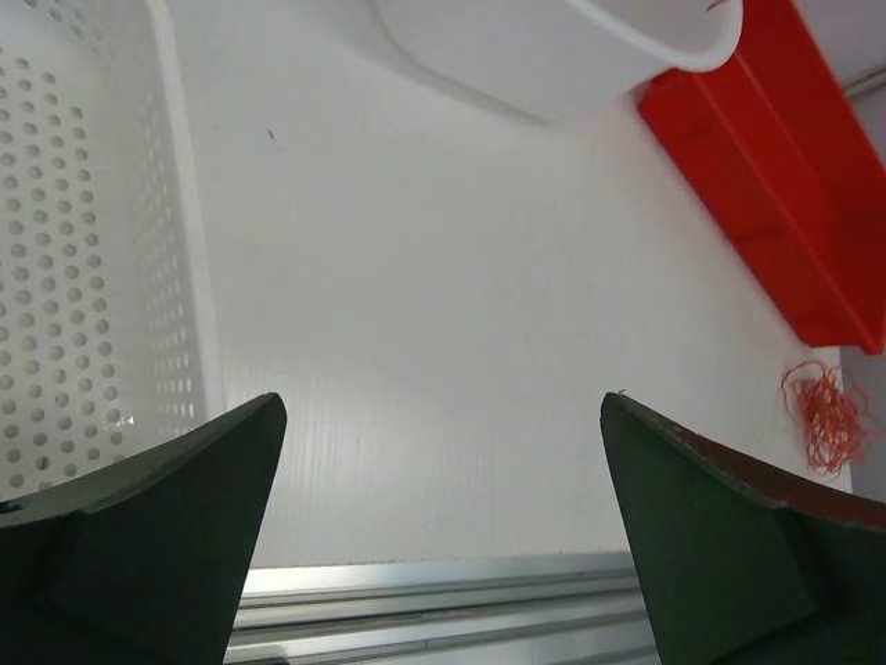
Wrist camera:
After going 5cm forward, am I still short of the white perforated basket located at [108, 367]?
yes

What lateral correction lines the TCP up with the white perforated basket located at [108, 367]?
left by 169mm

